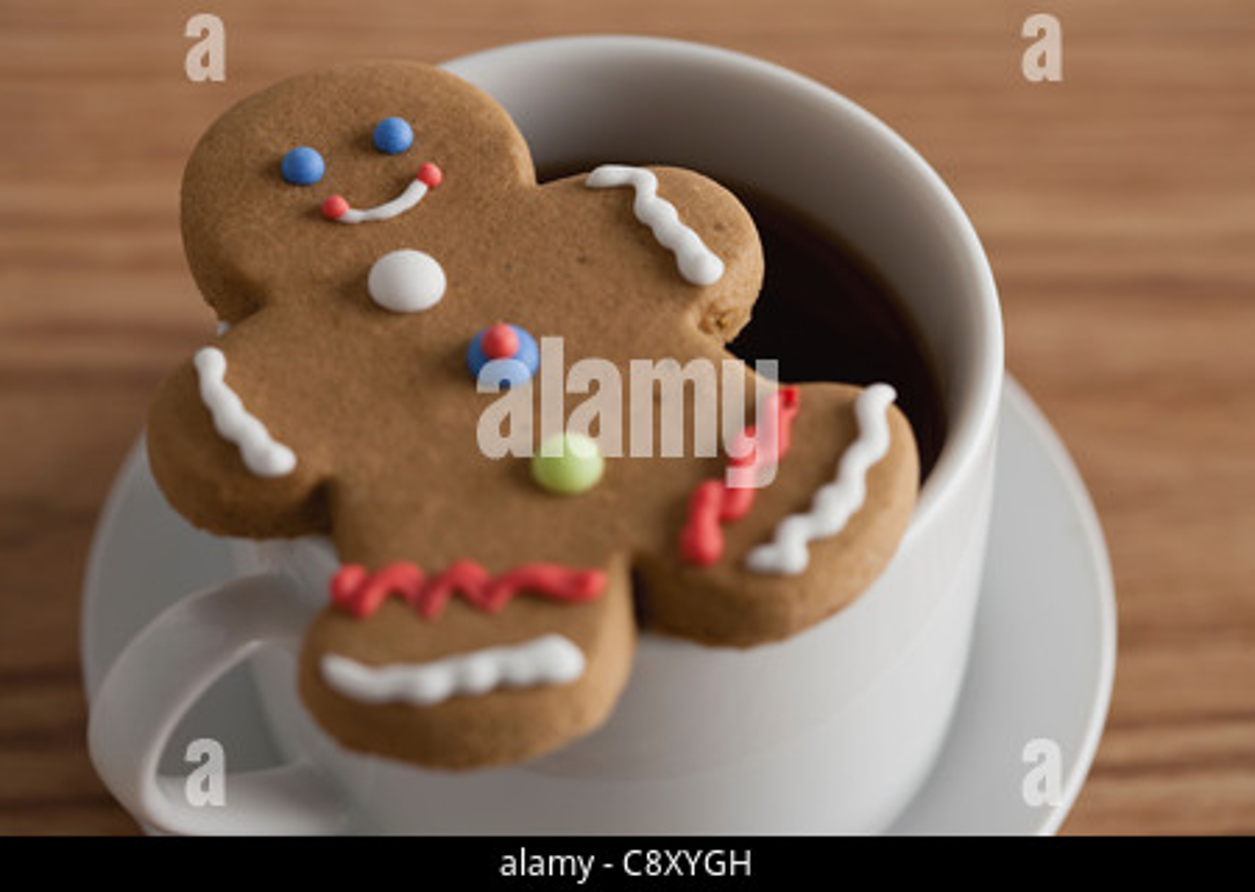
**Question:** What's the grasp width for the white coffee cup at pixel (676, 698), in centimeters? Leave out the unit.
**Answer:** 10.6

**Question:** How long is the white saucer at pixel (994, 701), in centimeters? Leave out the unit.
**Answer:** 14.5

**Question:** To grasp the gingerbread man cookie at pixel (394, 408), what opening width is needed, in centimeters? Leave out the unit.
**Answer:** 8.5

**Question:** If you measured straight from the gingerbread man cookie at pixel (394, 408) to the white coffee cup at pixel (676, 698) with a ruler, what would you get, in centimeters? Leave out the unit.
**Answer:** 4.6

